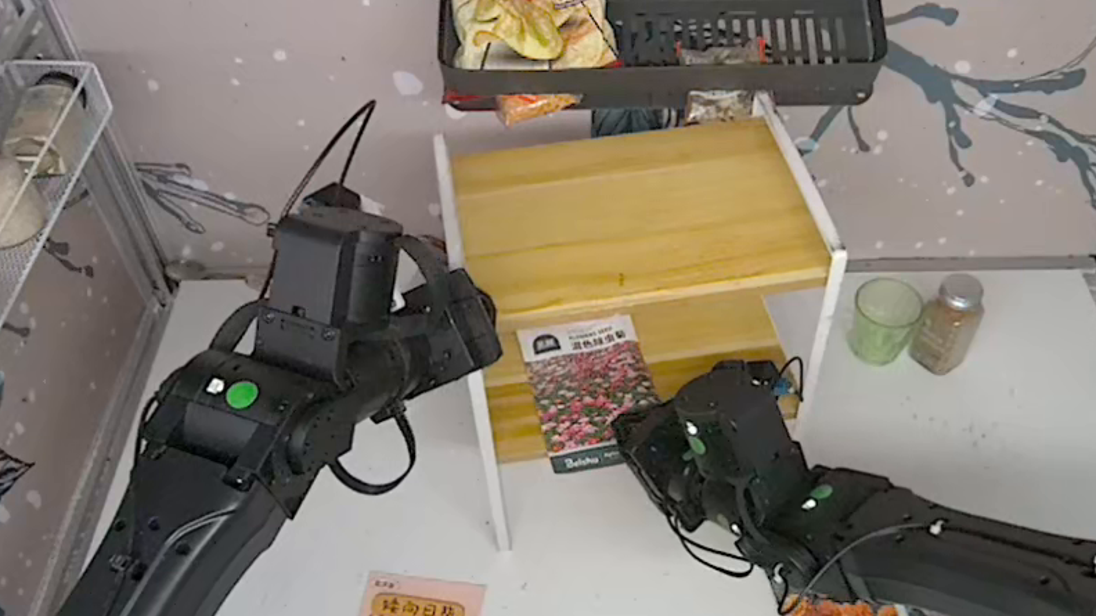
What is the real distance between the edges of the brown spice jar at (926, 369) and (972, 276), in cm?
11.4
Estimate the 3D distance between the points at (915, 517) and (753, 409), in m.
0.12
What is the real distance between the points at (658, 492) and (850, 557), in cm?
21.3
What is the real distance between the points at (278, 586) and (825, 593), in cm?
55.0
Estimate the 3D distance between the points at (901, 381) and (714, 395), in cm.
50.6
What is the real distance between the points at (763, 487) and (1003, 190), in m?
0.72
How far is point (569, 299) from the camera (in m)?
0.75
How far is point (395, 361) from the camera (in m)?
0.61
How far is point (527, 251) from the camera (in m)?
0.79
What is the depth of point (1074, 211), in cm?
124.1
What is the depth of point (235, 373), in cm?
50.6
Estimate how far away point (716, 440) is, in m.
0.69
